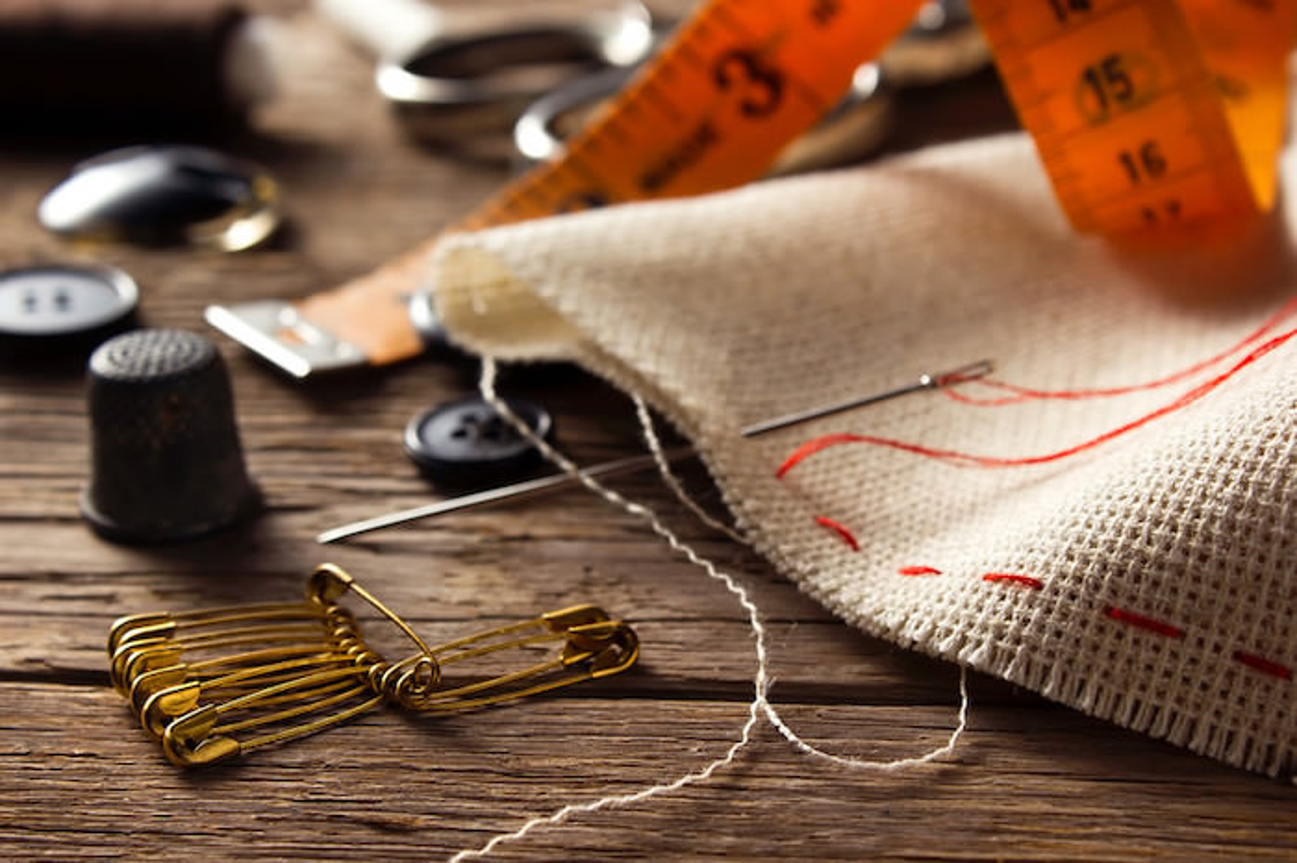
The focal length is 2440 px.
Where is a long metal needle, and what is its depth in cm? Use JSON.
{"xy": [497, 495], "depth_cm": 24.9}
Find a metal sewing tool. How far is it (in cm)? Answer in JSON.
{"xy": [638, 460], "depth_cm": 25.5}
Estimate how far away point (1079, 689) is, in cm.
21.6
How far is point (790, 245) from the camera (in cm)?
26.6
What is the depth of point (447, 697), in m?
0.221
